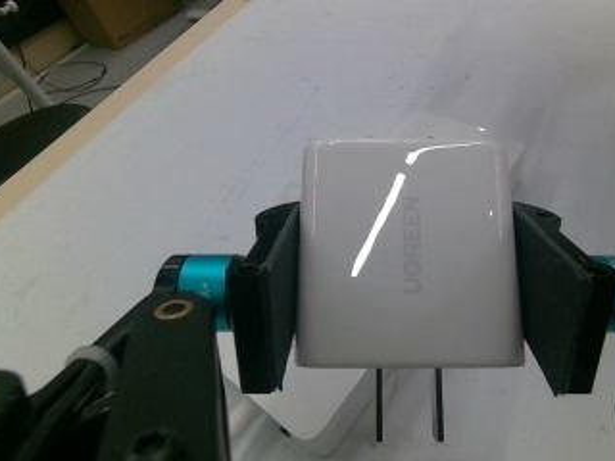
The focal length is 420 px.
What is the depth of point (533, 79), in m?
0.35
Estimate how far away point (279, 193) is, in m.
0.31
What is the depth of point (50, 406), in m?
0.06
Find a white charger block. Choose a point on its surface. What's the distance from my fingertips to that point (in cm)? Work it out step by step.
Where the fingertips would meet: pixel (401, 258), depth ~ 11.4 cm
White charger block: pixel (408, 306), depth ~ 8.8 cm
Forward = object depth - fingertip depth = 8.8 - 11.4 = -2.6 cm
Right of the fingertips ~ -0.1 cm
Down from the fingertips ~ 0.9 cm
Distance = sqrt(forward**2 + right**2 + down**2) = sqrt((-2.6)**2 + (-0.1)**2 + 0.9**2) = 2.8 cm
